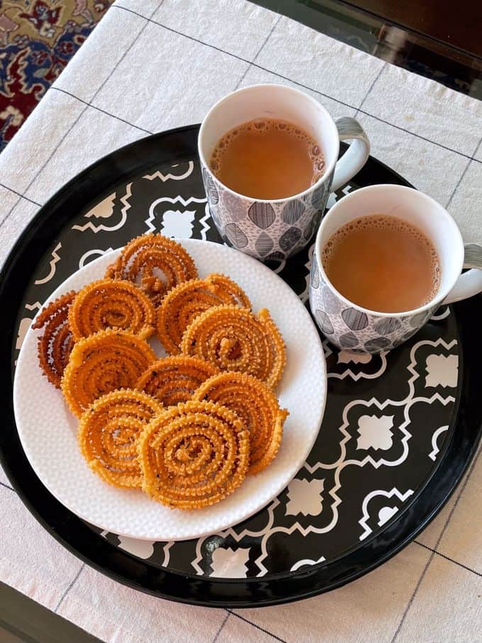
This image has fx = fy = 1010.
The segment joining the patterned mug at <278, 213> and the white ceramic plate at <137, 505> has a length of 0.200m.
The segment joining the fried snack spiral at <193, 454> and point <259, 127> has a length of 0.229m.
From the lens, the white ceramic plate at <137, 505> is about 0.617m away.
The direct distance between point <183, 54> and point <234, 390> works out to 0.313m.
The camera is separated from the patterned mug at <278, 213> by 0.631m.
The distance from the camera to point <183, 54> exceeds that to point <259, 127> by 0.114m.
